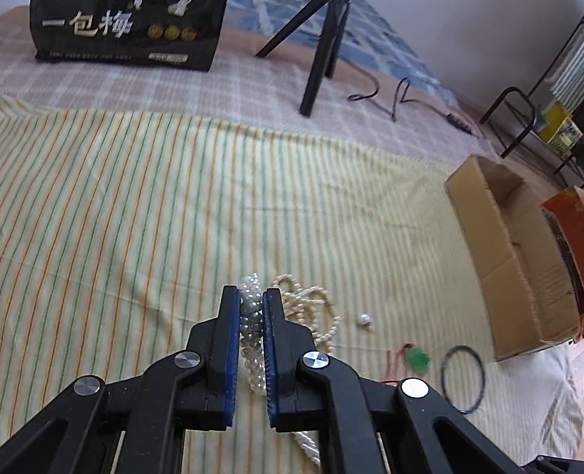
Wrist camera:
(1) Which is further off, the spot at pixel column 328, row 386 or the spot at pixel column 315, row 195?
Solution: spot at pixel column 315, row 195
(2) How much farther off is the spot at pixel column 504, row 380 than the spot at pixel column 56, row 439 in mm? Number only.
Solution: 226
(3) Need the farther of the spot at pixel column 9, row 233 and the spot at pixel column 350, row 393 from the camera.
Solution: spot at pixel column 9, row 233
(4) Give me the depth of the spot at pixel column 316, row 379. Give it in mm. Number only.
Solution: 76
